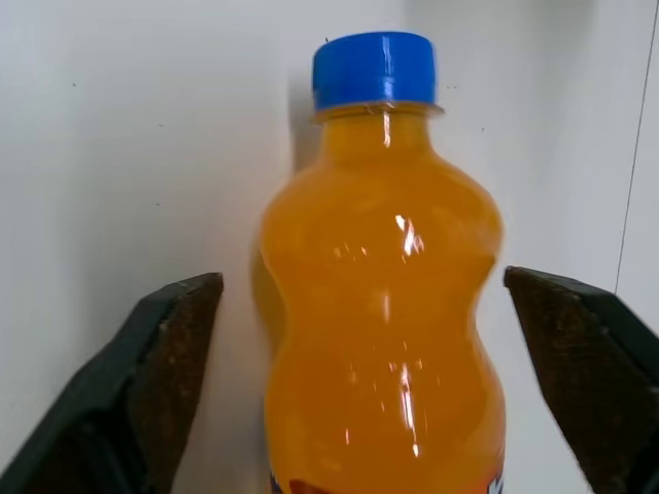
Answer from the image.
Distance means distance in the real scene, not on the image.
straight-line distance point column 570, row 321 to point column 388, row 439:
4.2 cm
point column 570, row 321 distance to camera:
7.5 cm
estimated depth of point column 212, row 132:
10.5 cm
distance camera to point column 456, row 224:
8.5 cm
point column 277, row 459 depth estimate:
9.0 cm
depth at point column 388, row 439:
8.1 cm
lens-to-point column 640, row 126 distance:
22.9 cm
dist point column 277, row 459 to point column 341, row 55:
9.0 cm
